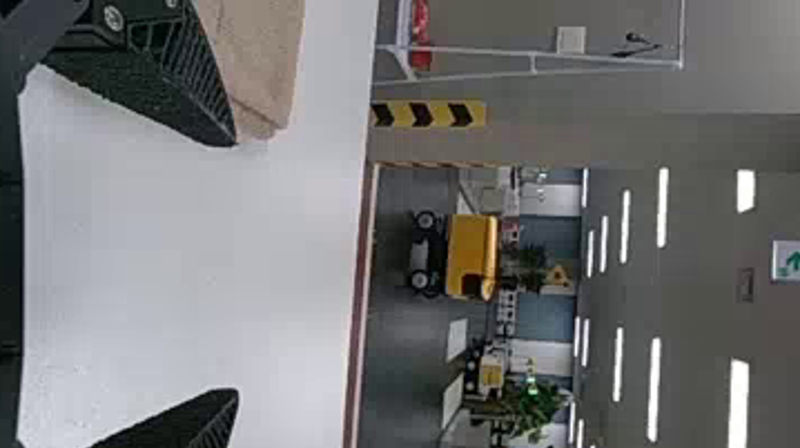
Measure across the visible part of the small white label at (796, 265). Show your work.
True span ≈ 23.2 cm
Endpoints: (796, 241), (796, 281)
Span in the image = 281 - 241 = 40 px
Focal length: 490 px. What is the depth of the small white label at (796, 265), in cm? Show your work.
Distance from the camera = focal length · true span / span in the image = 490 · 23.2 / 40 = 284.2 cm
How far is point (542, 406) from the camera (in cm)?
950.8
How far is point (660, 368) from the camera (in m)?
6.090
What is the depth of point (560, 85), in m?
2.186
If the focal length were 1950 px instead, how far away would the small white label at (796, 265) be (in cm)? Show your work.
Distance from the camera = focal length · true span / span in the image = 1950 · 23.2 / 40 = 1131.0 cm
